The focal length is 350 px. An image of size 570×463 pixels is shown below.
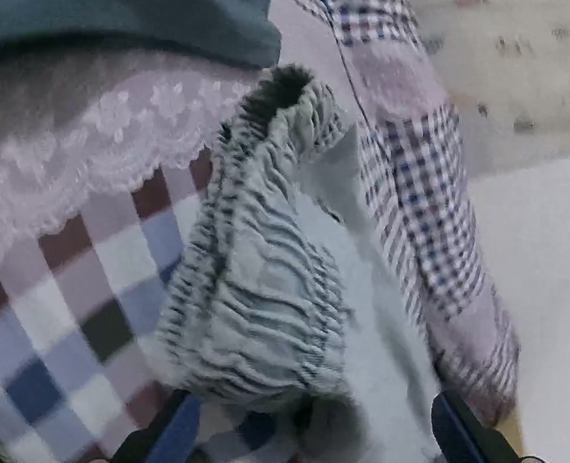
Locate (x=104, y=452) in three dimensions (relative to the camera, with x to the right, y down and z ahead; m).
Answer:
(-0.085, 0.094, 0.119)

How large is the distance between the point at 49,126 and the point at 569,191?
172.0 cm

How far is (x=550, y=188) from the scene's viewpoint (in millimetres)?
1212

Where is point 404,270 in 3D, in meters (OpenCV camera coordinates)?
(0.299, 0.093, 0.841)

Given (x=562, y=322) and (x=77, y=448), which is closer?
(x=77, y=448)

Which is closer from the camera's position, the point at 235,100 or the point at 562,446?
the point at 235,100

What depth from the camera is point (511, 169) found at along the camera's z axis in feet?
4.12

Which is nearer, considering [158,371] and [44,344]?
[44,344]

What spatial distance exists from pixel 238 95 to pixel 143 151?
0.365ft

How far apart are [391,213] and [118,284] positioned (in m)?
0.80

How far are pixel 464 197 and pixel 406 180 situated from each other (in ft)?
0.93

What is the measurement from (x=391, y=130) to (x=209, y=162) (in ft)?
2.58

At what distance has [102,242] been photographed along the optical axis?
0.448 feet

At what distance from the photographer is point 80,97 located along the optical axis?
13.3 centimetres

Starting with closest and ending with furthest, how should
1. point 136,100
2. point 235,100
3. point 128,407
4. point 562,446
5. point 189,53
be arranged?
point 128,407 < point 136,100 < point 189,53 < point 235,100 < point 562,446

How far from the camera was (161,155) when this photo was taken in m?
0.17

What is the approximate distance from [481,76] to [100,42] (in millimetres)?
1455

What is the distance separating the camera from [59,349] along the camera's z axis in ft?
0.38

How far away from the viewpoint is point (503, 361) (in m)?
1.09

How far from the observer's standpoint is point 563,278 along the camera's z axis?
1303mm

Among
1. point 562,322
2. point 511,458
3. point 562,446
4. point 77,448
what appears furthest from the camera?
point 562,322

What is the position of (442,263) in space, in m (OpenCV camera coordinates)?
(0.485, 0.086, 1.001)

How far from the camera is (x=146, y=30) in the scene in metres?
0.15
